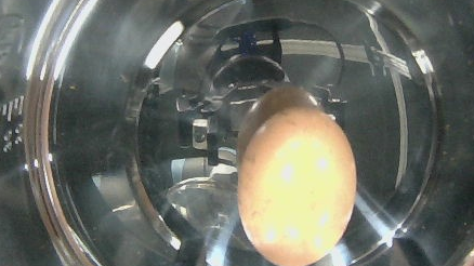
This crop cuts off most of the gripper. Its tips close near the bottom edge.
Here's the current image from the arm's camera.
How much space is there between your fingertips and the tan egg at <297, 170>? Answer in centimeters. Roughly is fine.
3
